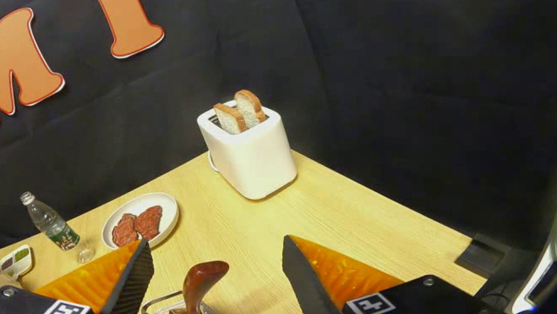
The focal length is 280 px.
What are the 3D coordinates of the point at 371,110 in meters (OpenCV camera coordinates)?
(0.312, -0.160, 0.852)

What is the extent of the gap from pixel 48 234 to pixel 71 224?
25.1cm

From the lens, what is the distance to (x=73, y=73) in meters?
0.54

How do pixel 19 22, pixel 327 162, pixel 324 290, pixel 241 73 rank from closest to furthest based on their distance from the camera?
1. pixel 324 290
2. pixel 19 22
3. pixel 241 73
4. pixel 327 162

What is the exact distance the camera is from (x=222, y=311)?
32.1 cm

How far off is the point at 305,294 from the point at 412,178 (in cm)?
88.9

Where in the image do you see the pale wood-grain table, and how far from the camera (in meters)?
[344,218], 0.421 meters

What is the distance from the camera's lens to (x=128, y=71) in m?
0.62

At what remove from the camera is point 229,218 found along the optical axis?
1.644 feet

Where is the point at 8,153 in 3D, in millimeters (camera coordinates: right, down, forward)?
(-760, 25, 492)

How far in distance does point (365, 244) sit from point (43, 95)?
0.82 m

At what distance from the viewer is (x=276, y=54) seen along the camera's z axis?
2.687 feet

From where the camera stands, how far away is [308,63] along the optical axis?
882 mm

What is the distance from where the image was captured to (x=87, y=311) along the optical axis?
2.38 inches

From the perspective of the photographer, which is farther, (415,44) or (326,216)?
(415,44)

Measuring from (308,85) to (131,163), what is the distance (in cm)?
65.2

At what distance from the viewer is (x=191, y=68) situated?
72.0 centimetres

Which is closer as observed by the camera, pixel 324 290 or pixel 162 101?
pixel 324 290
